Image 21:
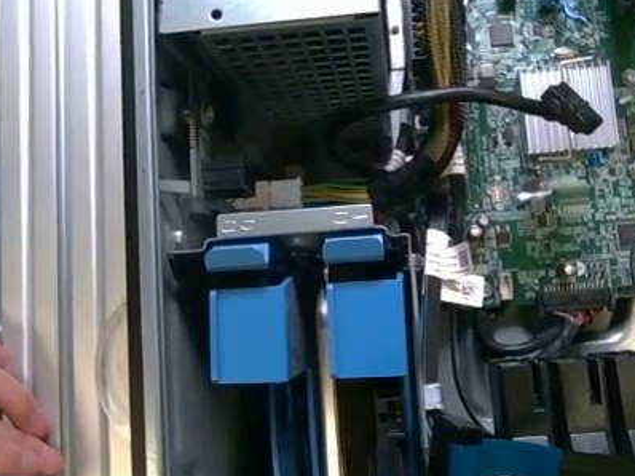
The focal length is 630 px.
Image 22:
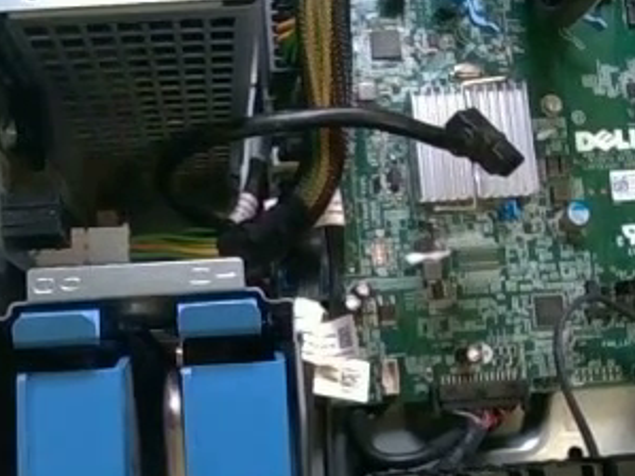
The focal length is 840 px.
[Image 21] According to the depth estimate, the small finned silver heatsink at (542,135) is 30.1 cm from the camera.
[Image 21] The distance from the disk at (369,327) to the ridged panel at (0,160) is 29.2 cm.
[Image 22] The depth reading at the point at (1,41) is 17.9 cm.
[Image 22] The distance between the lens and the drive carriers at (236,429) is 16.6 cm.
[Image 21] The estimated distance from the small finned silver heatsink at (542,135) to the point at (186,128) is 18.3 cm.
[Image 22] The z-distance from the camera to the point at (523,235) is 32.8 cm.
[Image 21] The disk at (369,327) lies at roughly 17.4 cm from the camera.
